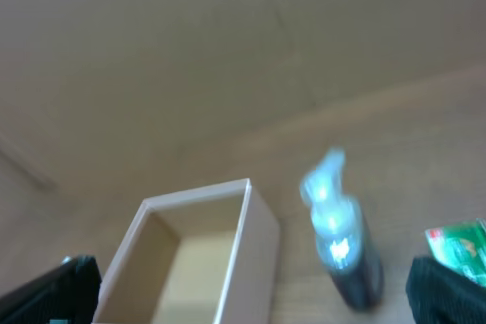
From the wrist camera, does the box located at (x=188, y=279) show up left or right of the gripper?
left
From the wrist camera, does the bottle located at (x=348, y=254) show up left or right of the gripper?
right
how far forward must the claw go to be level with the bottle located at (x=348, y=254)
approximately 15.2 cm
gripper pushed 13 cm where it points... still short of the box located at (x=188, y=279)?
yep
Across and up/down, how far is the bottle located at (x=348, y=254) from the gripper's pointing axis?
right by 8.6 cm, down by 12.5 cm
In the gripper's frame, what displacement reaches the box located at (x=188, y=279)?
left by 9.2 cm, down by 29.3 cm, forward by 28.8 cm
